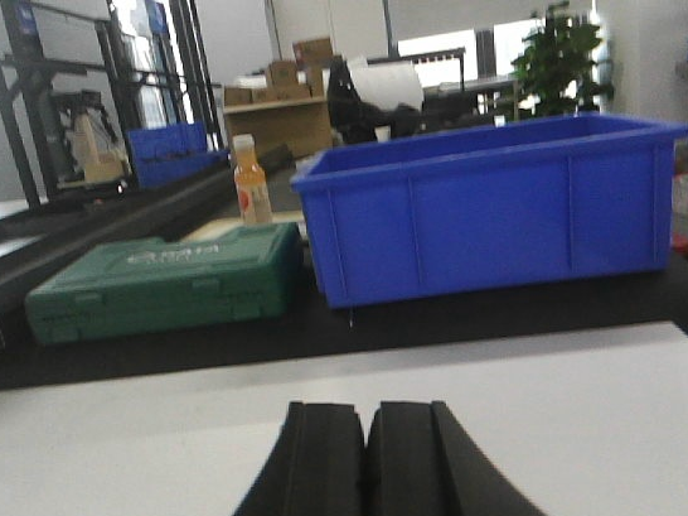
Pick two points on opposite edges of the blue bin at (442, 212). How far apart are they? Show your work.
Physical span ≈ 43.5 cm
Edges: (308, 228), (671, 185)
Span in pixels = √((671 − 308)² + (228 − 185)²) = 366 px
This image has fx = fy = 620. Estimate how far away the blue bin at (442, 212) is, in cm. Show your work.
Distance = focal length × physical span / span in pixels = 620 × 43.5 / 366 = 73.7 cm
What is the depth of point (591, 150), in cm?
72.6
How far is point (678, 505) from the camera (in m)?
0.439
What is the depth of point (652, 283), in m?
0.767
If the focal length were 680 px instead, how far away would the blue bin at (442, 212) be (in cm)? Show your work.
Distance = focal length × physical span / span in pixels = 680 × 43.5 / 366 = 80.8 cm
